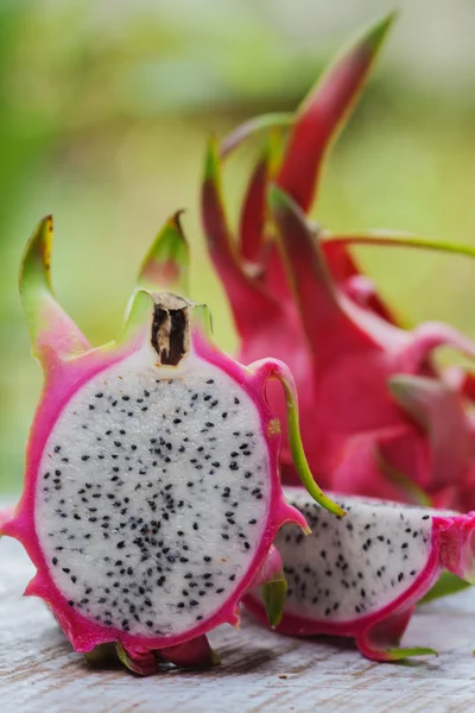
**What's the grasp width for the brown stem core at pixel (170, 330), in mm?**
12 mm

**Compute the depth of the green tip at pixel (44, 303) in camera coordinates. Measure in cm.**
45.4 cm

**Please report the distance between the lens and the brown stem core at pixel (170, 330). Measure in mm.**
436 mm

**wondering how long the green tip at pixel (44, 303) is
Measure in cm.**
4.5 cm

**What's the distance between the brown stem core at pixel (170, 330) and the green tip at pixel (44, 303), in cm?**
4.8 cm

